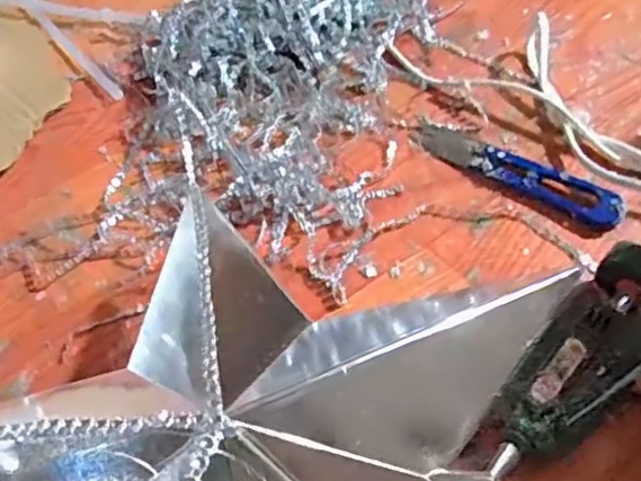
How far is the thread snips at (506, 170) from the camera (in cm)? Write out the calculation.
Opposite edges: (411, 129), (622, 220)
Actual size: about 12.4 cm
Size in pixels = sqrt((622 - 411)^2 + (220 - 129)^2) = 230 px
Focal length: about 690 px
Distance from the camera = focal length * actual size / size in pixels = 690 * 12.4 / 230 = 37.2 cm
